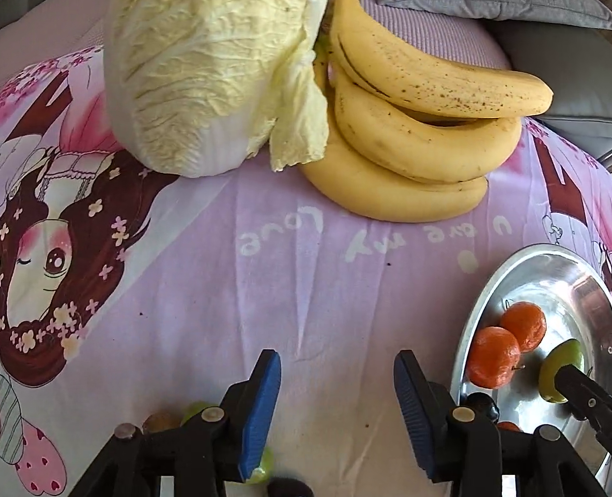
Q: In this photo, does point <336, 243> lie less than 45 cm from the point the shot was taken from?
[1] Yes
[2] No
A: [1]
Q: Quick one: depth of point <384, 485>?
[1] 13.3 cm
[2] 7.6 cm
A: [1]
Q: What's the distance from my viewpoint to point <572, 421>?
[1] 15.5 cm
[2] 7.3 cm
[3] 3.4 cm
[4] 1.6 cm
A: [1]
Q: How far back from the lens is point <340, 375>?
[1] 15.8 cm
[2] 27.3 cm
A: [1]
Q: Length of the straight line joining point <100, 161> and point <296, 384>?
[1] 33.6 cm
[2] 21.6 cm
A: [2]
